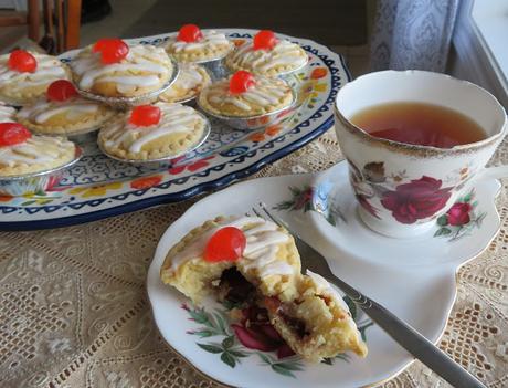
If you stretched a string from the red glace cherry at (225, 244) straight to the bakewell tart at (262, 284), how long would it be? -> 0.8 inches
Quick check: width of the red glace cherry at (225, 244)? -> 0.7 inches
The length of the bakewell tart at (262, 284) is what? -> 3.2 inches
